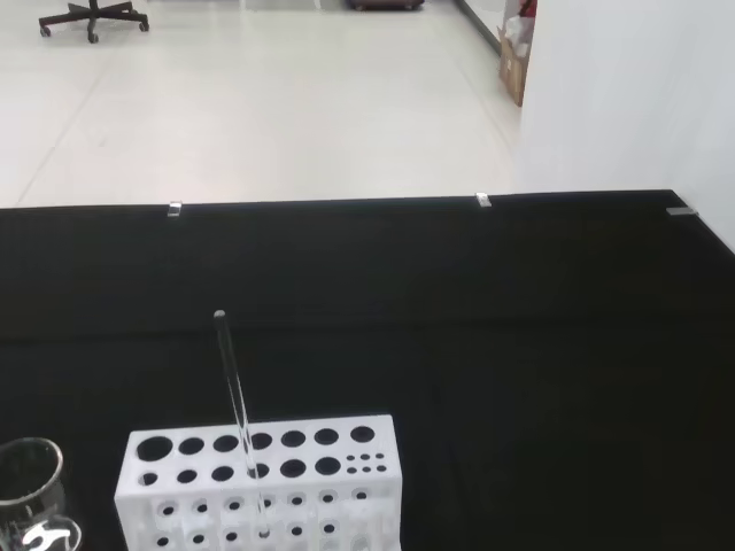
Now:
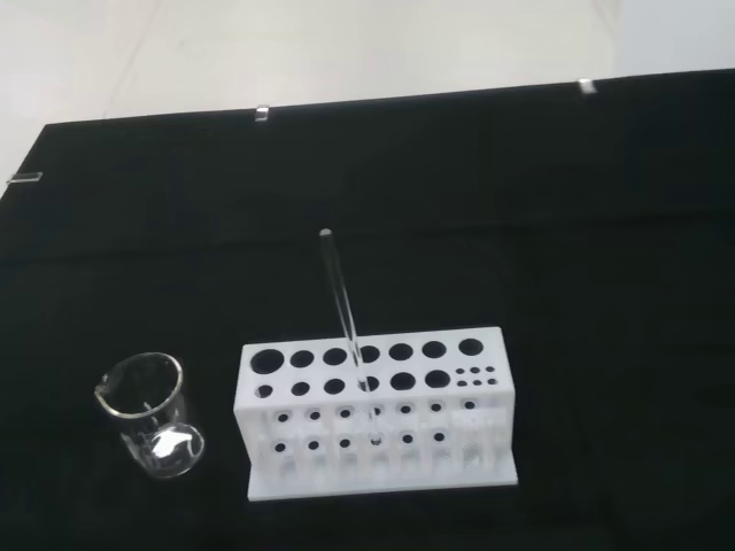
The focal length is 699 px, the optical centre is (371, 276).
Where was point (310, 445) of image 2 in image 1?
[195, 539]
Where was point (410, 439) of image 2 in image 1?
[299, 531]
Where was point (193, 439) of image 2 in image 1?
[71, 534]
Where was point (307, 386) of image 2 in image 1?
[194, 473]
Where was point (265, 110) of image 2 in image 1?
[178, 206]
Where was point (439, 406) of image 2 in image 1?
[331, 497]
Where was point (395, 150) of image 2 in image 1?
[304, 249]
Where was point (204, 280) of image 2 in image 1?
[99, 369]
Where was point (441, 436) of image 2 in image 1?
[331, 528]
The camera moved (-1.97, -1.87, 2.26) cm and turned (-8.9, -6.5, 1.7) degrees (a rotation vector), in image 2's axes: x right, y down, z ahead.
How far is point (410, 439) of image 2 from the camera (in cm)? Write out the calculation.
Match in image 1: (299, 531)
Lens distortion: small
With the camera's turn undone = (299, 531) rotated by (8.9, 6.5, -1.7) degrees = (386, 413)
Parallax in y = 413 - 439 = -26 px
Pixels from centre = 413 - 276 = 137 px
Depth = (focal length * move down - pixels from centre * move ahead) / parallax = (699 * (-1.87) - 137 * 2.26) / (-26) = (-1307.13 - 309.62) / (-26) = -1616.75 / (-26) = 62.2 cm
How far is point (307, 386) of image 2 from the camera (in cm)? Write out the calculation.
Match in image 1: (194, 473)
Lens distortion: small
With the camera's turn undone = (194, 473) rotated by (8.9, 6.5, -1.7) degrees = (285, 361)
Parallax in y = 361 - 386 = -25 px
Pixels from centre = 361 - 276 = 85 px
Depth = (focal length * move down - pixels from centre * move ahead) / parallax = (699 * (-1.87) - 85 * 2.26) / (-25) = (-1307.13 - 192.1) / (-25) = -1499.23 / (-25) = 60.0 cm
